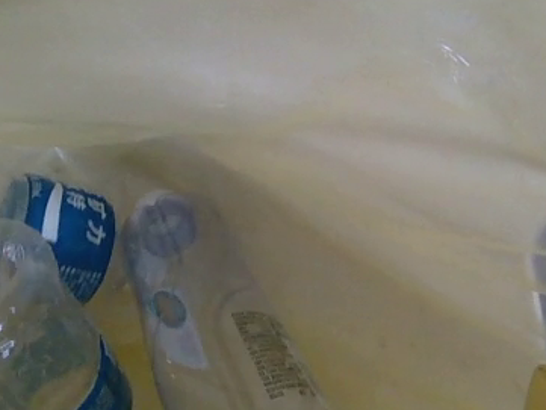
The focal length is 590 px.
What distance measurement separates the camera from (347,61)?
16.9cm

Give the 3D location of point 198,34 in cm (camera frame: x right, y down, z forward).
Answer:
(-2.3, -5.3, 18.0)

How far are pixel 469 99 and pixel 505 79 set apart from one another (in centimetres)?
1.3

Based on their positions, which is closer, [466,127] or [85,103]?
[466,127]

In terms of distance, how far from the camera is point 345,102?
181 mm

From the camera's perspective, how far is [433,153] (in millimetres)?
171

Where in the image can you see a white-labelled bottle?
[233,368]

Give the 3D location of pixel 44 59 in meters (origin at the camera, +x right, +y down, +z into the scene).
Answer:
(-0.080, -0.051, 0.201)

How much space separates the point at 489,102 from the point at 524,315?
0.060 metres

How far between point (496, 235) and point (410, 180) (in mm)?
29

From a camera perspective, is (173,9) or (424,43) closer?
(424,43)

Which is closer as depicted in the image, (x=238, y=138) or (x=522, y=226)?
(x=522, y=226)

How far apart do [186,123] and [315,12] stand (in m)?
0.081

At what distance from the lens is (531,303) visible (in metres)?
0.163

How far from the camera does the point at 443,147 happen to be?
0.167 meters

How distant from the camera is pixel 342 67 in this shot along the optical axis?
171 mm

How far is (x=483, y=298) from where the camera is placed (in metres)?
0.176

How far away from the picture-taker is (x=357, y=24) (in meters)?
0.157
